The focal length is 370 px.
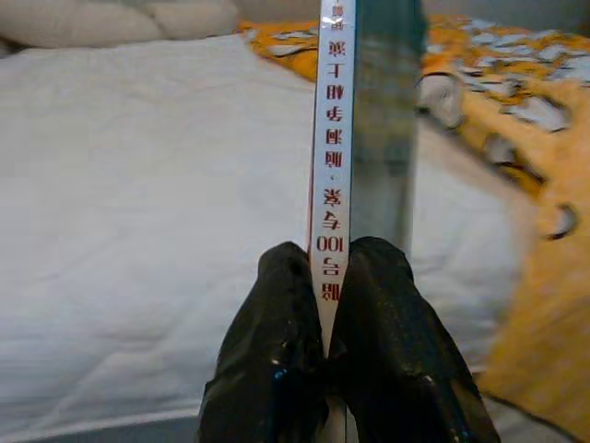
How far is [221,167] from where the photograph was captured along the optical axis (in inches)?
19.77

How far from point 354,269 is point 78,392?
0.327 meters

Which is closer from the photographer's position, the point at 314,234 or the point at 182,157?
the point at 314,234

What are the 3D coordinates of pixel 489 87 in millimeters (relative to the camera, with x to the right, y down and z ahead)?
(298, -198, 566)

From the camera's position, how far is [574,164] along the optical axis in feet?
1.224

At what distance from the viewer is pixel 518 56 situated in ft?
2.879

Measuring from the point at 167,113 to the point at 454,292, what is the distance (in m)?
0.556

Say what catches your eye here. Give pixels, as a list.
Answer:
- thin book (356, 119)
- glossy-covered paper book (356, 138)

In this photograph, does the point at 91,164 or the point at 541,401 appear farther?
the point at 91,164

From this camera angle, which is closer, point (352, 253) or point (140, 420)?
point (352, 253)

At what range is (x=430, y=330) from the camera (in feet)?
0.203

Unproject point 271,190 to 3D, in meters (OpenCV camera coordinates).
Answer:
(-0.028, -0.033, 0.453)

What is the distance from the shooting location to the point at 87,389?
0.308 metres

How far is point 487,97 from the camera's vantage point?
1.612 feet

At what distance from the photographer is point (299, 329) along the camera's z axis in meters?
0.063

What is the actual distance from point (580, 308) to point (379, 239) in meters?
0.362

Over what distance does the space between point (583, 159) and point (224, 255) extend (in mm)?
370

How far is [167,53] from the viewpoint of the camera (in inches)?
40.46
